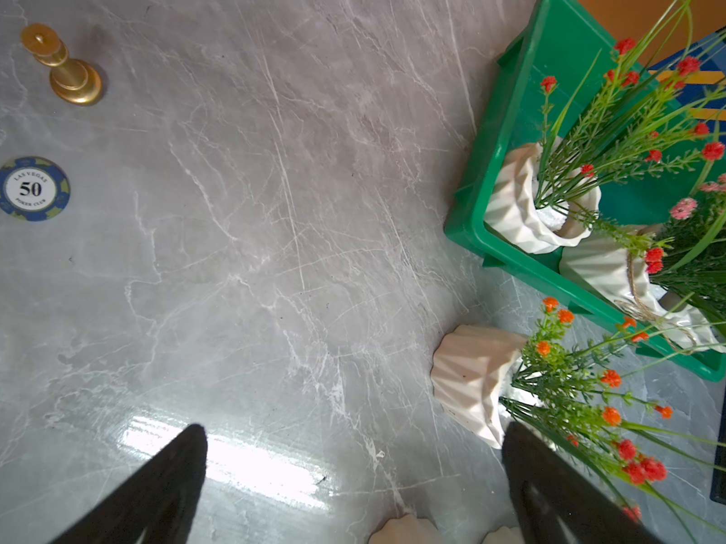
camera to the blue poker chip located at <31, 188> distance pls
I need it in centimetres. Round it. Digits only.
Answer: 20
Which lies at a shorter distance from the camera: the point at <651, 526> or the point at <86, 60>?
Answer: point at <86, 60>
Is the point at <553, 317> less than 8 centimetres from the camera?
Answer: nope
